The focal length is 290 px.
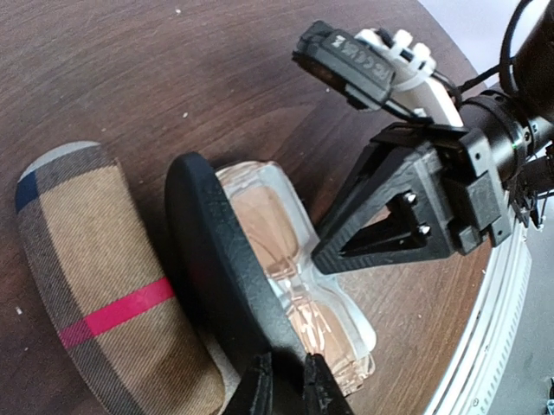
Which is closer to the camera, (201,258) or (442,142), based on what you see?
(201,258)

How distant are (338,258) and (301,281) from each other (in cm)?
2.4

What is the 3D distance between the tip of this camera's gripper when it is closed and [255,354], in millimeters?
12

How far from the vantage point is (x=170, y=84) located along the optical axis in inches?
7.11

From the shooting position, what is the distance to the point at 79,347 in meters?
0.096

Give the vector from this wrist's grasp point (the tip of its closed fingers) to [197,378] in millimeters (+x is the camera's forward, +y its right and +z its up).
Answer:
(22, -40, -21)

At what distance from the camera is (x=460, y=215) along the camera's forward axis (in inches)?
5.25

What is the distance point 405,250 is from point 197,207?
0.112 meters

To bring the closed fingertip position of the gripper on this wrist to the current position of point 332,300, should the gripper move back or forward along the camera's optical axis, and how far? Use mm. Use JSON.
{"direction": "forward", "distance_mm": 64}

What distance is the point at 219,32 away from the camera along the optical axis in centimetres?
20.9

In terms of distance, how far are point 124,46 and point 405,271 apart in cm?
28.8

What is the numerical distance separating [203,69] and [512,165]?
219mm

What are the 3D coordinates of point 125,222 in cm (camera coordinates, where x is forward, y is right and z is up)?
(11.7, -7.0, -0.3)

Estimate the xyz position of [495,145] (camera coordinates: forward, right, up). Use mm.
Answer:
(131, 118, 40)

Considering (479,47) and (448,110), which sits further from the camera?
(479,47)

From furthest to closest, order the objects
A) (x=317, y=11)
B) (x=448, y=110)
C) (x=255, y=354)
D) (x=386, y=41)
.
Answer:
1. (x=317, y=11)
2. (x=448, y=110)
3. (x=386, y=41)
4. (x=255, y=354)

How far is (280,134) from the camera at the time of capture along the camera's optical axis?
8.20 inches

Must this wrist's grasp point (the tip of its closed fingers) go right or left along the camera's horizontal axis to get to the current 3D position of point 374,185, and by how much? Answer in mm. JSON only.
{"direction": "right", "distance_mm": 44}

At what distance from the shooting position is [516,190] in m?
0.369

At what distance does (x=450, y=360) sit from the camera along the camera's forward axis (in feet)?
0.764

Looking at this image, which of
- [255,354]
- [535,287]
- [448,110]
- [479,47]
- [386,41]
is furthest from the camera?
[479,47]

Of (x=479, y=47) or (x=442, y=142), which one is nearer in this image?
(x=442, y=142)

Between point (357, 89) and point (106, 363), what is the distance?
16.7 cm

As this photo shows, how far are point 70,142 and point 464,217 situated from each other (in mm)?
229

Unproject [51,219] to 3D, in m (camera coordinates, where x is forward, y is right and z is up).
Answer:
(0.102, -0.104, -0.001)

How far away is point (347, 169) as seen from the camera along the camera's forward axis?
8.99 inches

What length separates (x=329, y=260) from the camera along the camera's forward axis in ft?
0.514
